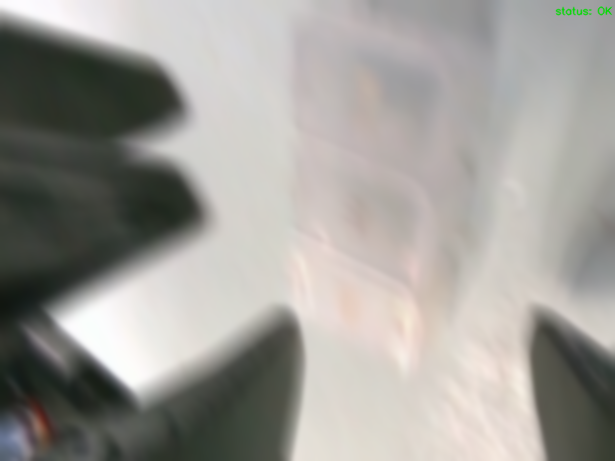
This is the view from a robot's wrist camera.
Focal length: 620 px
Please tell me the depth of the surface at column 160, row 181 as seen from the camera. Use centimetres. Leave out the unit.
11.1
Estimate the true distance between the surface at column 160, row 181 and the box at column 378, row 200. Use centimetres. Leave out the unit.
5.3
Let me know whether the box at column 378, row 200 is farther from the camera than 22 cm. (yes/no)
no
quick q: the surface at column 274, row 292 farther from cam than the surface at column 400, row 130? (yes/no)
yes
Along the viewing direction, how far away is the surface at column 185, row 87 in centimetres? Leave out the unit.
20.9
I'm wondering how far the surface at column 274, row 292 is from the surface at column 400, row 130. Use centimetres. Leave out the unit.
10.8
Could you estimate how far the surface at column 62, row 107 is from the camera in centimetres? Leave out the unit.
15.0
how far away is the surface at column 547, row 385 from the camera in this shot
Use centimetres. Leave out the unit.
11.6
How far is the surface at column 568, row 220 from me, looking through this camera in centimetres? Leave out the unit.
13.5
